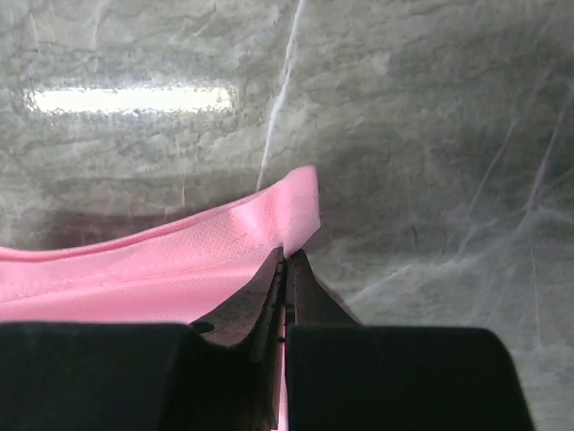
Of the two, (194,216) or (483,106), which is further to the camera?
(194,216)

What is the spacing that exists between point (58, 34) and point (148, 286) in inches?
4.46

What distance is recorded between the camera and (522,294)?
17.6cm

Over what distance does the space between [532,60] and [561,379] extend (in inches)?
6.25

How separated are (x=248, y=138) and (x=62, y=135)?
0.081 m

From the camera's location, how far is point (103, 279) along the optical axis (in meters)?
0.185

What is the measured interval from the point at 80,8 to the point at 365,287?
6.60 inches

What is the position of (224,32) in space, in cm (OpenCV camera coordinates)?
(-2.5, -7.2, 14.9)

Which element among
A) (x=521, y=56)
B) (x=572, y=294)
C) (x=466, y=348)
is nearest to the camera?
(x=466, y=348)

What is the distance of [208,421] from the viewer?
0.044 metres

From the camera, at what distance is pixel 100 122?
0.164 metres

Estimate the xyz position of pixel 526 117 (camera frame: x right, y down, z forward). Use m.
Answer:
(0.098, -0.040, 0.150)

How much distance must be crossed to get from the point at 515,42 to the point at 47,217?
21.4 cm

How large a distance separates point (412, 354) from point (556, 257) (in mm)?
178

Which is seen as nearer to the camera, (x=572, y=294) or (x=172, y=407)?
(x=172, y=407)

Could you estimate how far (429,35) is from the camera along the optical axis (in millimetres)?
143

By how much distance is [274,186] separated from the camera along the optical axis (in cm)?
16.7

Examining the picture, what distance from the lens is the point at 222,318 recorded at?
0.265ft

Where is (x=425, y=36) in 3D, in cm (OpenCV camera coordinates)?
(5.4, -6.9, 14.4)

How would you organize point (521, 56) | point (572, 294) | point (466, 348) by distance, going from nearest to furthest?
point (466, 348), point (521, 56), point (572, 294)

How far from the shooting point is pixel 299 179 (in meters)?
0.165

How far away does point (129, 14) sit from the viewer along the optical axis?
0.149m

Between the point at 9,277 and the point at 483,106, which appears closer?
the point at 483,106
